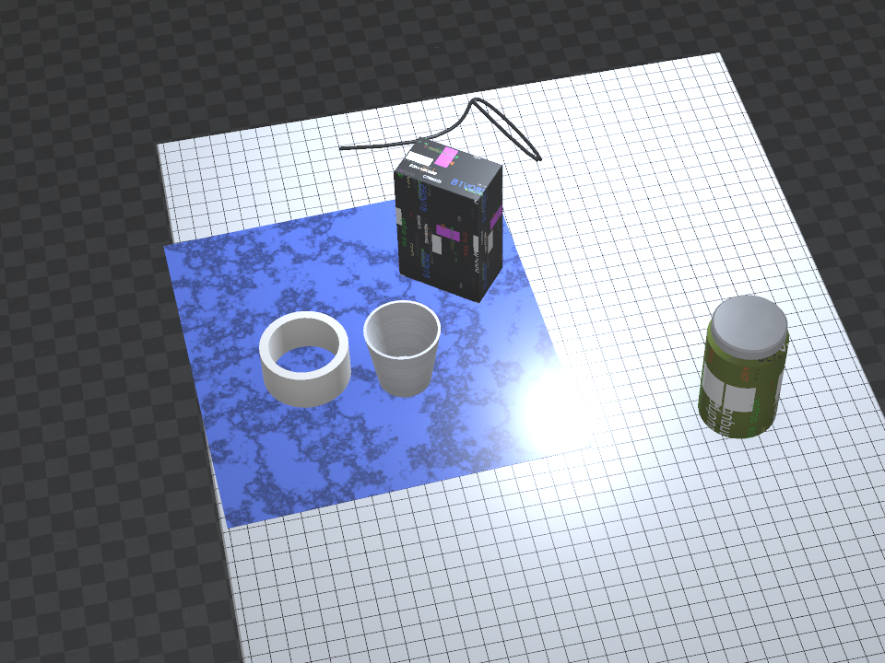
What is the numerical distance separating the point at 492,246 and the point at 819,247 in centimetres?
145.3

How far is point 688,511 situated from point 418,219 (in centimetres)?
43.2

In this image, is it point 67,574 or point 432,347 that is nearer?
point 432,347

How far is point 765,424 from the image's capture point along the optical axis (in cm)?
205.1

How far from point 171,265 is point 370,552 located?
18.04 inches

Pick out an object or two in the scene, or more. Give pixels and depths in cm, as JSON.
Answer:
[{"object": "jar", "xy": [743, 366], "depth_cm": 196.6}]

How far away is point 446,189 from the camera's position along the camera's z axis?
2077 millimetres

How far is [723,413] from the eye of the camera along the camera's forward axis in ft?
6.67

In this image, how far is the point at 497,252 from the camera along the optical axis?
2.19m

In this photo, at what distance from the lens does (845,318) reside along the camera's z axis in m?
3.37

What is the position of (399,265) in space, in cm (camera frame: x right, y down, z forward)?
(-4.8, -7.4, 221.0)

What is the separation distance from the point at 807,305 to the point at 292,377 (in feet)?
1.90

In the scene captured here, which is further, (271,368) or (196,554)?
(196,554)

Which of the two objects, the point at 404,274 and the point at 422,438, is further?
the point at 404,274

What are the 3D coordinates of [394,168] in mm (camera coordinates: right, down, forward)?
(-57, -193, 2332)

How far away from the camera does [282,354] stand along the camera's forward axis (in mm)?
2150

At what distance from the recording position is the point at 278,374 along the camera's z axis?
2.07 m

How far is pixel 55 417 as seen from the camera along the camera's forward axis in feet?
10.75
